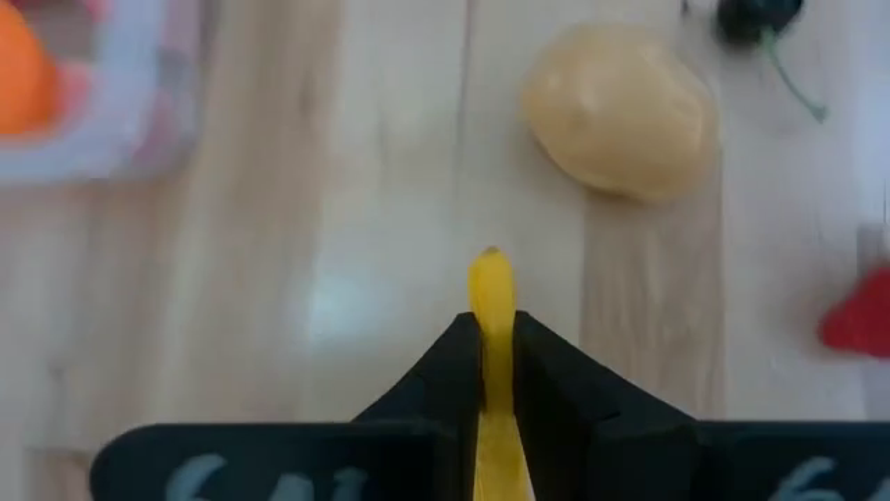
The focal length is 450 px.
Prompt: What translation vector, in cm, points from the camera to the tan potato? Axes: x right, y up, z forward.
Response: [4.5, 3.8, 11.9]

